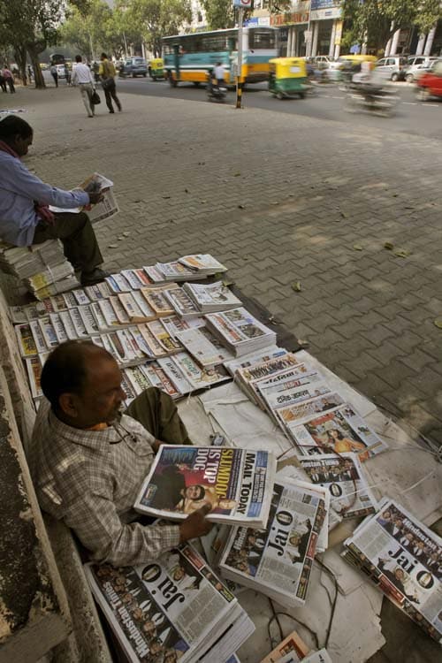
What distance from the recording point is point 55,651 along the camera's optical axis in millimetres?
1104

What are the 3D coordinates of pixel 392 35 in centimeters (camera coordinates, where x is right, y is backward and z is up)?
(1255, -2911, 2158)

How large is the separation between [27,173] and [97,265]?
104cm

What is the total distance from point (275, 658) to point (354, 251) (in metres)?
3.79

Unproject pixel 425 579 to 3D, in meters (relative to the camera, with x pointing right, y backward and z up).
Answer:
(0.84, -1.64, -1.02)

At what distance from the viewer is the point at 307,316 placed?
3344 millimetres

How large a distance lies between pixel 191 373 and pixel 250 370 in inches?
16.3

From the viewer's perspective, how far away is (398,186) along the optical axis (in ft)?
20.4

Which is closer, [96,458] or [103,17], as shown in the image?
[96,458]

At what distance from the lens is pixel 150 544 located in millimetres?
1433

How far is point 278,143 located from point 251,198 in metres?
3.94

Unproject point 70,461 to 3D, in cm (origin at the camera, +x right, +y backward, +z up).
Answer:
(-49, -129, -42)

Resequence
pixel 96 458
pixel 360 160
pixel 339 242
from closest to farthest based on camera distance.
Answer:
pixel 96 458 → pixel 339 242 → pixel 360 160

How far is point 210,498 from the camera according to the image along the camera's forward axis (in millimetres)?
1576

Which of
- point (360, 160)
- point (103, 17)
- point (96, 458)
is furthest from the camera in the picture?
point (103, 17)

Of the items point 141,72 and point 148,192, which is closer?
point 148,192

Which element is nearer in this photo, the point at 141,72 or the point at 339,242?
the point at 339,242

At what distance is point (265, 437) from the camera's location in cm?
233

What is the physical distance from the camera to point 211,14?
37.0 meters

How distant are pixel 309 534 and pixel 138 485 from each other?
761 millimetres

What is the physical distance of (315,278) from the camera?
3.90 m

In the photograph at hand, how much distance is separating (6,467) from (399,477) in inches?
73.8

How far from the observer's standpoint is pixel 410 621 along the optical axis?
1.57m
